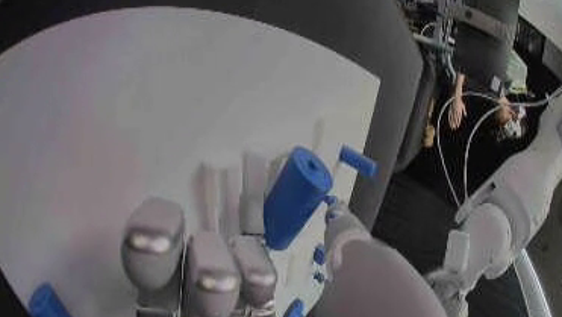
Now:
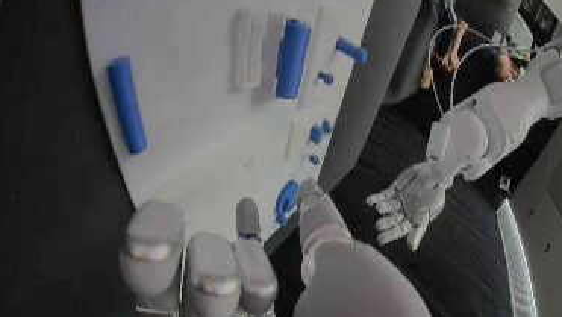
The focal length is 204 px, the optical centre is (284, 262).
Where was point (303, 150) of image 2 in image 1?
[307, 269]
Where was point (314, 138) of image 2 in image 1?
[318, 259]
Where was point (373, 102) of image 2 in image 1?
[381, 186]
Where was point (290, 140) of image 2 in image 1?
[289, 271]
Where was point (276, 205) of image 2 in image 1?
out of view
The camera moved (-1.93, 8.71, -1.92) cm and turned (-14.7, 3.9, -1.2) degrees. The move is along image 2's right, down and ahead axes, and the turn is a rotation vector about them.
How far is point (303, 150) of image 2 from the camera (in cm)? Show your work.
In image 1: (307, 269)
Lens distortion: too large to triangulate
Estimated depth ≈ 34.4 cm
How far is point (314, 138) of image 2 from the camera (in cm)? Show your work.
In image 1: (318, 259)
Lens distortion: too large to triangulate
Estimated depth ≈ 31.2 cm
